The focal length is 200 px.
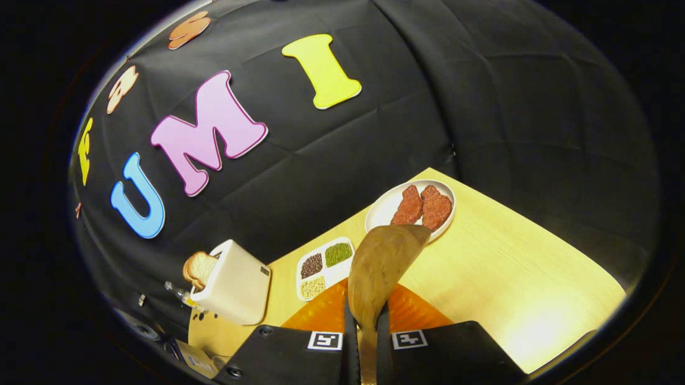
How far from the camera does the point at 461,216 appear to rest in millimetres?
347

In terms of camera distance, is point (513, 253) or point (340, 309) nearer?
point (340, 309)

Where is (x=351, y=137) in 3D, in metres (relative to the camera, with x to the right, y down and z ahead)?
(0.027, -0.207, 0.635)

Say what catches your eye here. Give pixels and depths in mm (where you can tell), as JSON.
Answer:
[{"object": "white holder", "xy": [234, 283], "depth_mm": 365}, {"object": "spoon", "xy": [381, 271]}]

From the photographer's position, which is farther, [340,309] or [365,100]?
[365,100]

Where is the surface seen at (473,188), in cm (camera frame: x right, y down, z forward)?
(61.8, -2.4, 79.6)

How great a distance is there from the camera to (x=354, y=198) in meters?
0.702

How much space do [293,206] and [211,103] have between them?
1.581ft

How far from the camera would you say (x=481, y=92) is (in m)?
0.474

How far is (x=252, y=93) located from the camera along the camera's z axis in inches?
19.31

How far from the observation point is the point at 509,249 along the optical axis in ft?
0.735

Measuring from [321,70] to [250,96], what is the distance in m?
0.242

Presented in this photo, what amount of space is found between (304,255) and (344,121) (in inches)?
18.92

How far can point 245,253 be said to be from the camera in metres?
0.473

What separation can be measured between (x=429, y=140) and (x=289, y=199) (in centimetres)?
60.4

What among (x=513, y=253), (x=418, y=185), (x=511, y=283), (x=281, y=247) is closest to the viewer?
(x=511, y=283)

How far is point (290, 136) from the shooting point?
57.3 centimetres

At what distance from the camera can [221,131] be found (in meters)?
0.493
